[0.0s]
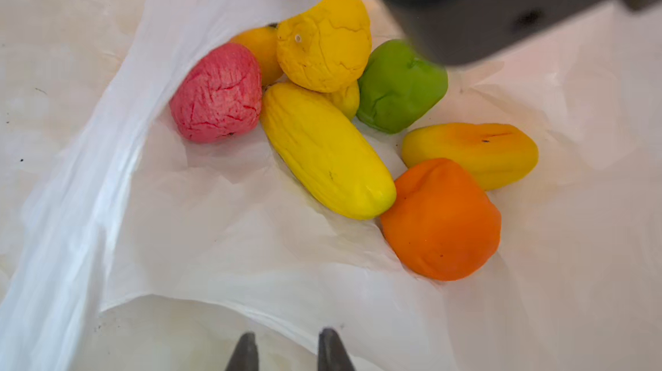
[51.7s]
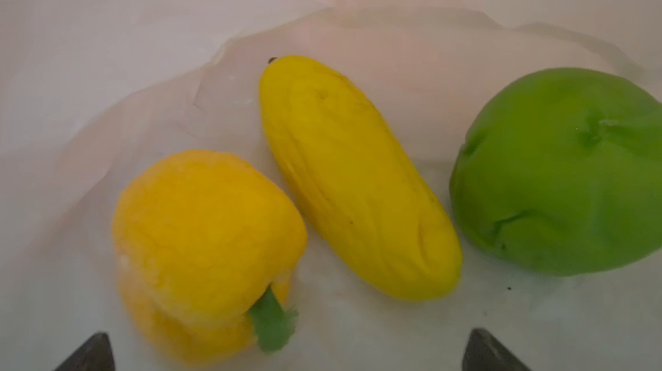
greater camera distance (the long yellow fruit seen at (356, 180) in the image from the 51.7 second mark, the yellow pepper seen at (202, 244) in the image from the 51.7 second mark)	long yellow fruit
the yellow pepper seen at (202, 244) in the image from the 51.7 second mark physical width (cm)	6
